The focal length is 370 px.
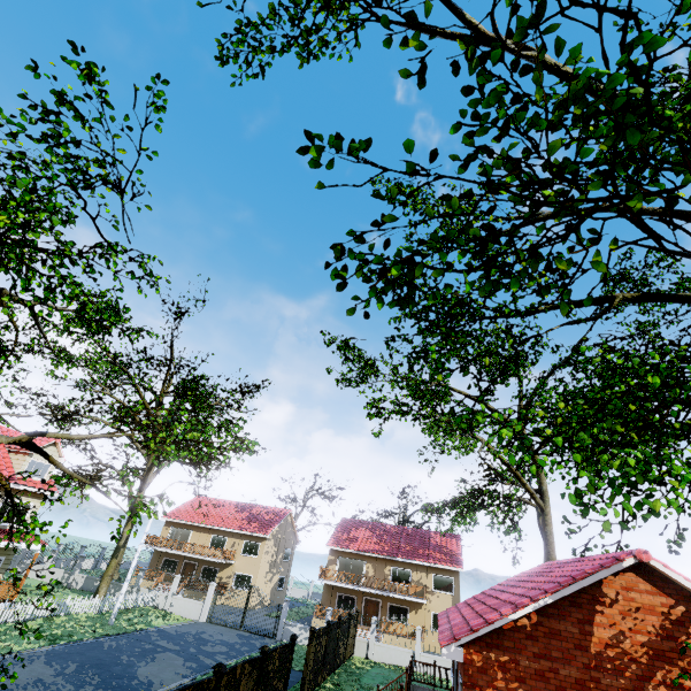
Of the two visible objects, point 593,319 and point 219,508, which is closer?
point 593,319

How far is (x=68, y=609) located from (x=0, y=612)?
4298mm

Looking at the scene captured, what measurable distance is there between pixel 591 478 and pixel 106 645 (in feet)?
81.0

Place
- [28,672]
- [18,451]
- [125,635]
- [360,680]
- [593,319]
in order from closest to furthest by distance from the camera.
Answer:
[593,319] → [28,672] → [360,680] → [125,635] → [18,451]

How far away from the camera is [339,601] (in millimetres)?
35649

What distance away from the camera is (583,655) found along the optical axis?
32.9ft

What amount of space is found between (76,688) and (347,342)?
31.0m

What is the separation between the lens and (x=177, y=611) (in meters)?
29.0

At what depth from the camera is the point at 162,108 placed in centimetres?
479

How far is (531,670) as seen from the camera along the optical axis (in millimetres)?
10094

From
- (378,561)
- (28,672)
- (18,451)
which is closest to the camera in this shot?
(28,672)

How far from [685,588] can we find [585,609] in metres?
2.79

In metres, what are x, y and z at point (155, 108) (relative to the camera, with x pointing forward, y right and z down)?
(4.81, -2.45, -3.07)

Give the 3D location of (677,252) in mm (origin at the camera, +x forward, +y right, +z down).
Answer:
(2719, 2489, -696)

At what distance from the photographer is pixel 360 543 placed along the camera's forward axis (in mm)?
38439

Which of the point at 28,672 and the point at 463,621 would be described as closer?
the point at 463,621

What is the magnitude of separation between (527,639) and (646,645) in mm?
3052

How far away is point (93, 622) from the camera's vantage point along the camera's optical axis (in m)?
22.1

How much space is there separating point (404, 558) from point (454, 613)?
72.3 ft

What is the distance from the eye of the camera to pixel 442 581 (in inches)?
1368

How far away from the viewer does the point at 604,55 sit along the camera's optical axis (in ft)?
7.38

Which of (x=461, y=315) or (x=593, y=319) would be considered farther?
(x=461, y=315)

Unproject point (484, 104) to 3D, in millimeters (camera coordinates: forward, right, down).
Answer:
(2386, 908, -1572)
